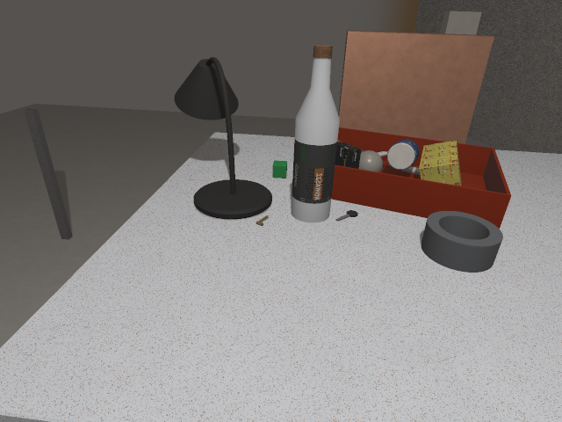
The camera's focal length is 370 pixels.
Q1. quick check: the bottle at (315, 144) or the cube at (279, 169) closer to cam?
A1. The bottle

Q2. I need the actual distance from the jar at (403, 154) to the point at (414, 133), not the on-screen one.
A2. 158.4 centimetres

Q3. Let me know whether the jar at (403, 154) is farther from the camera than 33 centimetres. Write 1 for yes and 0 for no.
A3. 1

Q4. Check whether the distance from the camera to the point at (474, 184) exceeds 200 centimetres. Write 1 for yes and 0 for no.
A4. 0

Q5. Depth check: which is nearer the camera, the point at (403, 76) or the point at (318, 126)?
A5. The point at (318, 126)

